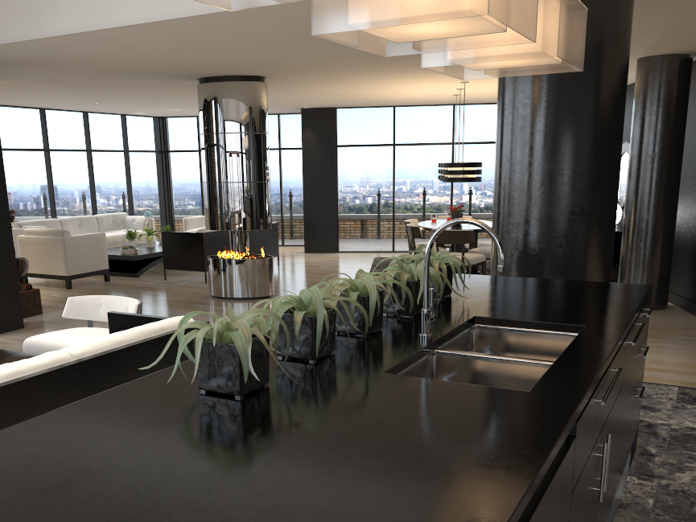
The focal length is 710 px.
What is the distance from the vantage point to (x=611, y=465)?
8.54 ft

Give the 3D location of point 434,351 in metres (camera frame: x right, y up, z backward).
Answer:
(0.30, -0.31, -2.44)

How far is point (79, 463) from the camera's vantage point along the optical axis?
142 centimetres

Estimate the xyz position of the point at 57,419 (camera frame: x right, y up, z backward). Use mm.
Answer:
(-711, -386, -1684)

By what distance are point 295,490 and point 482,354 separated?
48.3 inches

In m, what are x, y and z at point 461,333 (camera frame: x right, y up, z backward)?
(0.43, -0.28, -2.71)

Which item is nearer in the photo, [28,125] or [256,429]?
[256,429]

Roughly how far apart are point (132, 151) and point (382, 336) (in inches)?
517

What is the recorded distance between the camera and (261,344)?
1902mm

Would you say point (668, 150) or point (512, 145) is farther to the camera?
point (668, 150)

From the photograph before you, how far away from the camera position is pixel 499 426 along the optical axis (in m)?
1.62

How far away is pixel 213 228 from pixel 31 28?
3.49 metres

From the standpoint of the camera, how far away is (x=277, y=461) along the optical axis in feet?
4.68

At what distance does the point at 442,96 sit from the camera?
12.0 metres

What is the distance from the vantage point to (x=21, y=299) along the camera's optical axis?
8140 millimetres

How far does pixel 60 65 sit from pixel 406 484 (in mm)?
7502

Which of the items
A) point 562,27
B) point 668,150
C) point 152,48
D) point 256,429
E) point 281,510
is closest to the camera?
point 281,510

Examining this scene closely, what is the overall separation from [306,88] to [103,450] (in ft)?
30.6

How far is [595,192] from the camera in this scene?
4753 millimetres

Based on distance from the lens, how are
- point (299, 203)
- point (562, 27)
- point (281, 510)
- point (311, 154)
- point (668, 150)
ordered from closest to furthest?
point (281, 510)
point (562, 27)
point (668, 150)
point (311, 154)
point (299, 203)

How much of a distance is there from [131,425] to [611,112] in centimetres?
401

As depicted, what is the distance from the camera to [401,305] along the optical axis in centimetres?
285

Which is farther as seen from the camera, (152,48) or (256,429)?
(152,48)
